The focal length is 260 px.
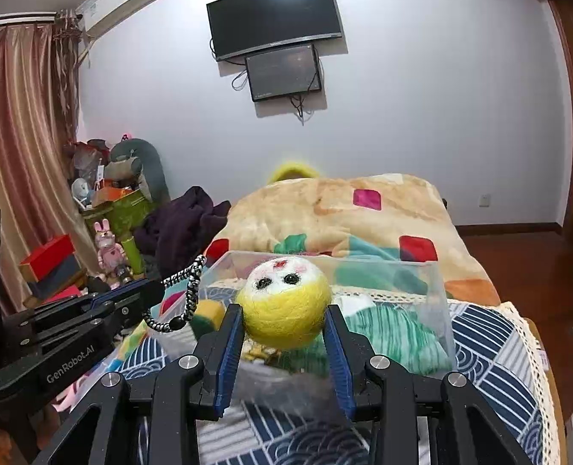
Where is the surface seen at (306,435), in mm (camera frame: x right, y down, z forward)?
(18, 166, 170)

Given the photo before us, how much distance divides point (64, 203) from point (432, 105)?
94.64 inches

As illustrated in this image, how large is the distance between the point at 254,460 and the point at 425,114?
1649 mm

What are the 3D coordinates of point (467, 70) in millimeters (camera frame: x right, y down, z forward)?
(1081, -996, 1071)

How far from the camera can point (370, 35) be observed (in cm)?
112.5

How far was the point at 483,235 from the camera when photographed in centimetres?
149.2

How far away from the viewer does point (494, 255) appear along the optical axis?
4.185 feet

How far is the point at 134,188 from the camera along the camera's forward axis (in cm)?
158.9

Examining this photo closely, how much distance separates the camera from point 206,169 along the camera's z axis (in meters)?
1.665

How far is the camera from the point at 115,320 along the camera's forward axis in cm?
11.6

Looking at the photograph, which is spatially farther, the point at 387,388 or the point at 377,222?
the point at 377,222

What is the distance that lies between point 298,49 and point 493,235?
1761 mm

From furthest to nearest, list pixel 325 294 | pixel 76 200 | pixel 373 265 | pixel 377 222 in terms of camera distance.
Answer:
pixel 76 200, pixel 377 222, pixel 373 265, pixel 325 294

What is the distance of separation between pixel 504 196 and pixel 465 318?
5.742 feet

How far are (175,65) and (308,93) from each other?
2.953ft

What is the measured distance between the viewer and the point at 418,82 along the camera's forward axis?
3.926ft

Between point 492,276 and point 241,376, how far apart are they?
152.1 centimetres

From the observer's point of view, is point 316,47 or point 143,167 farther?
point 143,167

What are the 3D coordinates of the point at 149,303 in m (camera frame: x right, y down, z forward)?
(-0.095, 0.048, 0.159)

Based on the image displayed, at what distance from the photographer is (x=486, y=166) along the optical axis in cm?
130.5

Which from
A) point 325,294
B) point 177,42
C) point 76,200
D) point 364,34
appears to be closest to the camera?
point 325,294

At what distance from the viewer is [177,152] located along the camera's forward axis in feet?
5.371

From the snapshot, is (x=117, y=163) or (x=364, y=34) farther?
(x=117, y=163)
